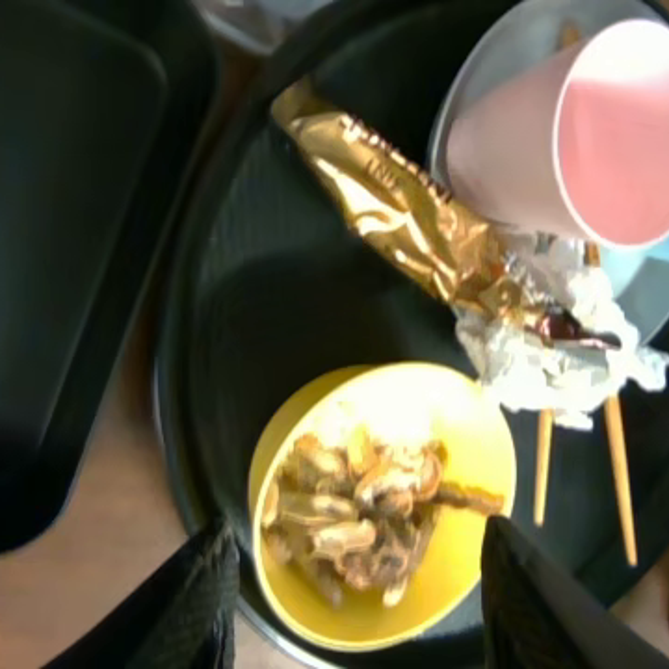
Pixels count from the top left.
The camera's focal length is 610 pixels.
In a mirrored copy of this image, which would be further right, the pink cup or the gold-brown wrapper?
The gold-brown wrapper
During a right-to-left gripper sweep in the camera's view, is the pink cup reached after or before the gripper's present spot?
Before
